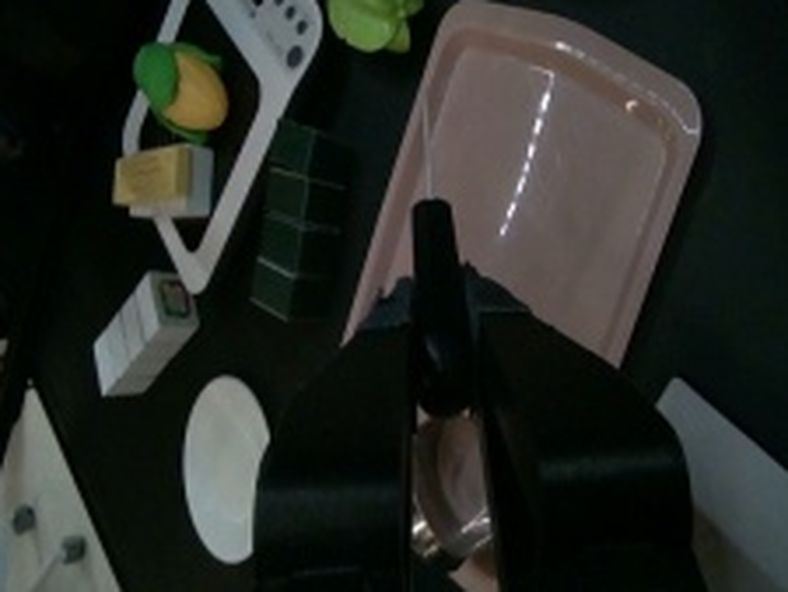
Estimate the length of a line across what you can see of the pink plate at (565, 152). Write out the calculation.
Physical size ≈ 15.3 cm
Edges: (398, 162), (659, 245)
Apparent size = √((659 - 398)² + (245 - 162)²) = 274 px
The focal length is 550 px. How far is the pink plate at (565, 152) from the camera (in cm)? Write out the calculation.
Depth = focal length × physical size / apparent size = 550 × 15.3 / 274 = 30.7 cm
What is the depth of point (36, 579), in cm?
73.6
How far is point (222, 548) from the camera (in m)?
0.417
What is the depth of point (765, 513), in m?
0.208
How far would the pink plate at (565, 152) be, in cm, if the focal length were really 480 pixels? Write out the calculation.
Depth = focal length × physical size / apparent size = 480 × 15.3 / 274 = 26.8 cm
